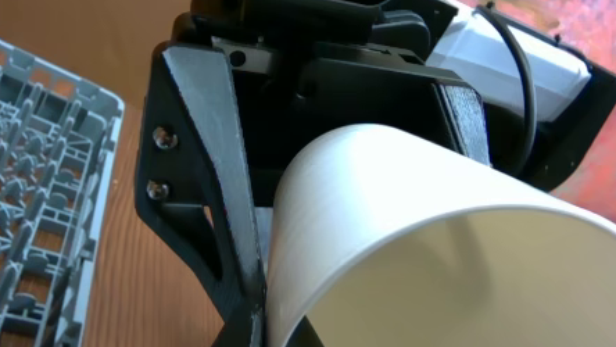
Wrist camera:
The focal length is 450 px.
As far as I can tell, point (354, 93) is 16 centimeters from the camera.
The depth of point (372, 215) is 8 centimeters.
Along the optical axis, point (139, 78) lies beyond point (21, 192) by 36 centimeters.
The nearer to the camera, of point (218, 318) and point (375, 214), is point (375, 214).
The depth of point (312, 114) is 16 centimeters.
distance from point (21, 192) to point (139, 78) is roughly 42 centimeters
